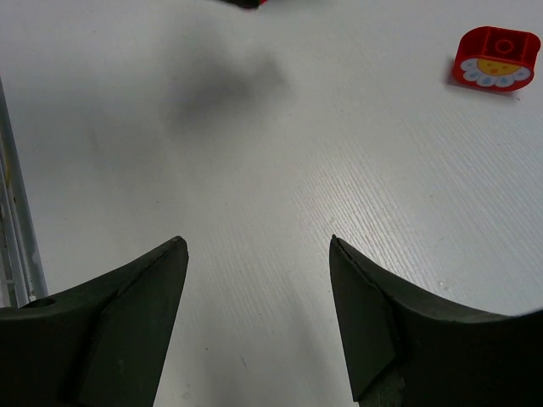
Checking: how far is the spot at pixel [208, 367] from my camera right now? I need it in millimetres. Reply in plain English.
Around 280 mm.
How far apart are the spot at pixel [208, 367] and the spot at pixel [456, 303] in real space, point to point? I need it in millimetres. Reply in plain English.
Best guess: 249 mm.
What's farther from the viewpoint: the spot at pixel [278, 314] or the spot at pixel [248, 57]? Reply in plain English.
The more distant is the spot at pixel [248, 57].
